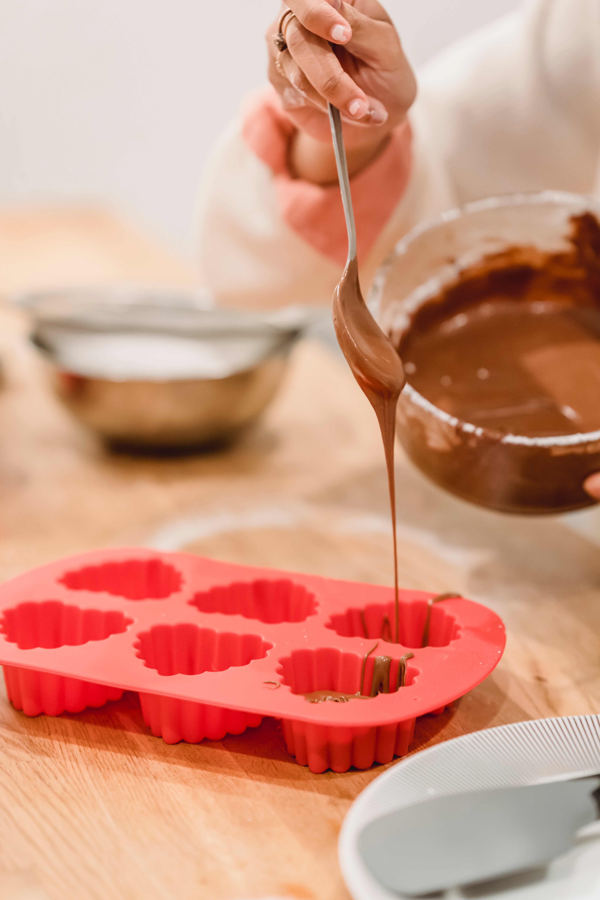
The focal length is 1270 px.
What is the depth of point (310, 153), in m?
0.80
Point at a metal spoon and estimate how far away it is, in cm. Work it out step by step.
Position in the image: (344, 177)
Edge pixels: (329, 103), (353, 258)
Span in pixels = √((353 - 329)² + (258 - 103)²) = 157 px
True span ≈ 7.9 cm
Depth = focal length × true span / span in pixels = 1270 × 7.9 / 157 = 63.9 cm
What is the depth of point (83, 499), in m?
0.88
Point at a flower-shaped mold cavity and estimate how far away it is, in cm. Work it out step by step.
Position in the image: (339, 737)
Edge pixels: (299, 651), (371, 764)
Span in pixels = √((371 - 299)² + (764 - 651)²) = 134 px
True span ≈ 6.6 cm
Depth = focal length × true span / span in pixels = 1270 × 6.6 / 134 = 62.6 cm
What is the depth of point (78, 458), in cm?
94.5
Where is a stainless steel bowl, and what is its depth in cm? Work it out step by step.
Position in the image: (159, 363)
Edge pixels: (32, 342), (281, 377)
Span in pixels = √((281 - 32)² + (377 - 342)²) = 251 px
True span ≈ 18.7 cm
Depth = focal length × true span / span in pixels = 1270 × 18.7 / 251 = 94.6 cm
